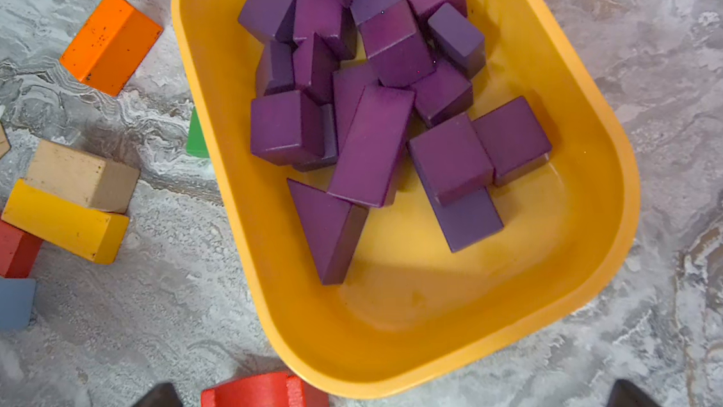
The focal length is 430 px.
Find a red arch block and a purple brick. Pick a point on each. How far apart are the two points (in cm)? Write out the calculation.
Red arch block: at (264, 404), depth ~ 22.8 cm
Purple brick: at (362, 182), depth ~ 21.6 cm
Difference in the image plane ~ 12.2 cm
Depth difference = 22.8 - 21.6 = 1.2 cm
Straight-line distance = sqrt(difference in the image plane**2 + depth difference**2) = sqrt(12.2**2 + 1.2**2) = 12.3 cm
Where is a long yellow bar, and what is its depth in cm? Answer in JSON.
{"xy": [88, 231], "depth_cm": 27.8}
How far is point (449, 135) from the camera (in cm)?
20.1
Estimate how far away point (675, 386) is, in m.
0.20
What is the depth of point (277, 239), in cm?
21.7
